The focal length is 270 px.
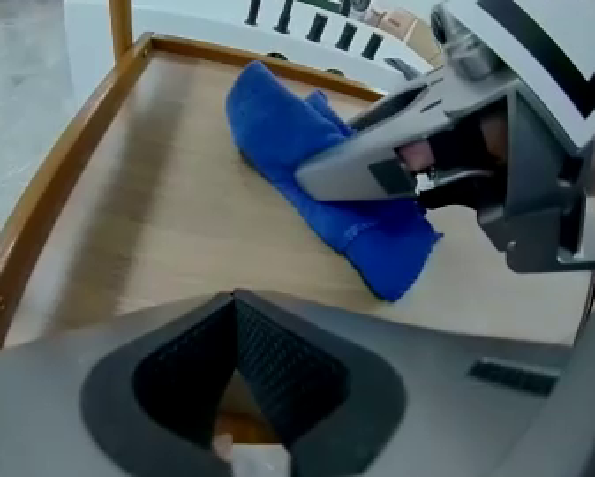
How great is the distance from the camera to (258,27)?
23.73 inches

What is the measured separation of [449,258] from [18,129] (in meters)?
1.480

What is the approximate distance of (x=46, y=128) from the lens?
77.4cm

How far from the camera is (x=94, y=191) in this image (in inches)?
4.88

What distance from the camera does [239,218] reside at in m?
0.158

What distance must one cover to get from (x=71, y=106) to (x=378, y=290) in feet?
4.780

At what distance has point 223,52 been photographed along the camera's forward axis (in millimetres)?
212

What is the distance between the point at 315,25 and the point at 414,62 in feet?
1.802

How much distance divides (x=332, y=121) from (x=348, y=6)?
3.475m

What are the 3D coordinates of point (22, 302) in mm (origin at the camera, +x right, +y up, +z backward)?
(-124, -41, -88)

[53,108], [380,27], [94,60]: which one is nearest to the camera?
[94,60]

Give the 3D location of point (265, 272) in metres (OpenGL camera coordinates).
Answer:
(-0.017, -0.019, -0.150)

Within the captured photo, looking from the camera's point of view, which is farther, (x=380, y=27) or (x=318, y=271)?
(x=380, y=27)

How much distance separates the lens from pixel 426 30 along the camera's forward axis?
2158mm

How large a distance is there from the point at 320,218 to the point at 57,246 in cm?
15.0

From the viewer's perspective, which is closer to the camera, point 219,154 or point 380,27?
point 219,154

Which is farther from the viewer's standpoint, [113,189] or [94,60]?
[94,60]

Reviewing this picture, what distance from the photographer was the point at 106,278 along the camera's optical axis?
11.2 cm

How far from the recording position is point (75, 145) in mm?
116

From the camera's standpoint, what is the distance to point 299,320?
0.092 meters

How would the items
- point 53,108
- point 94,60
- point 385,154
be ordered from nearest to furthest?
point 385,154
point 94,60
point 53,108

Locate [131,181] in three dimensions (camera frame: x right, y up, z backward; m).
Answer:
(-0.098, 0.031, -0.137)
